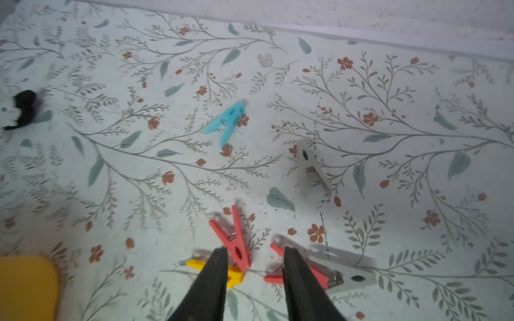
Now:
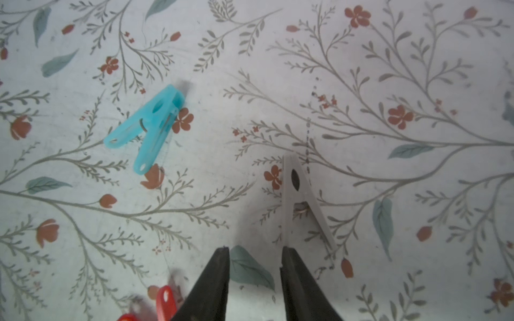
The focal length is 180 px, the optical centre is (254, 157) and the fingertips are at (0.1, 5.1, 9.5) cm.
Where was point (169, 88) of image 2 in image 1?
[238, 102]
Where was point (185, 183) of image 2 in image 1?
[244, 154]
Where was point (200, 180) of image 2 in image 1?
[253, 152]
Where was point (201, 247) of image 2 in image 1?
[253, 188]
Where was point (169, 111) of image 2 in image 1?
[237, 114]
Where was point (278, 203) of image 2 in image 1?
[297, 165]
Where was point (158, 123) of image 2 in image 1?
[232, 120]
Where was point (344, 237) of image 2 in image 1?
[336, 184]
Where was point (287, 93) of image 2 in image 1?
[302, 105]
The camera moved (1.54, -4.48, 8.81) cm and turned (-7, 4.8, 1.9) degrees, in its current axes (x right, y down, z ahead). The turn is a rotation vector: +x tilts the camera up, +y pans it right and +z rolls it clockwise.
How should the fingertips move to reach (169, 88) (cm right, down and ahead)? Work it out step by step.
Match in image 1: (238, 102)
Lens distortion: small
Corrected for the turn = (238, 102) rotated by (7, -4.8, -1.9) degrees = (219, 77)
Shift in x = 219 - 169 = 50 px
Pixels from centre = 219 - 254 = -35 px
Depth = (focal length · move right - pixels from centre · move ahead) / shift = (180 · 1.54 - (-35) · 8.81) / 50 = (277.2 - (-308.35)) / 50 = 585.55 / 50 = 11.7 cm
Right of the camera ≈ -5.5 cm
Down from the camera ≈ -4.2 cm
Offset = (right, down, depth) - fingertips = (-5.5, -4.2, 11.7) - (0.1, 5.1, 9.5) = (-5.6, -9.3, 2.2) cm
Would the fingertips close on that exact spot? no
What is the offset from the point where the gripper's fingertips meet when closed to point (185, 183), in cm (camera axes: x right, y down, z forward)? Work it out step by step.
Match in image 1: (244, 154)
Lens distortion: small
Corrected for the turn = (244, 154) rotated by (7, -4.8, -1.9) degrees = (228, 132)
Shift in y = 132 - 183 = -51 px
Pixels from centre = 132 - 157 = -25 px
Depth = (focal length · move down - pixels from centre · move ahead) / shift = (180 · (-4.48) - (-25) · 8.81) / (-51) = (-806.4 - (-220.25)) / (-51) = -586.15 / (-51) = 11.5 cm
Right of the camera ≈ -4.4 cm
Down from the camera ≈ 1.5 cm
Offset = (right, down, depth) - fingertips = (-4.4, 1.5, 11.5) - (0.1, 5.1, 9.5) = (-4.5, -3.6, 2.0) cm
Would the fingertips close on that exact spot? no
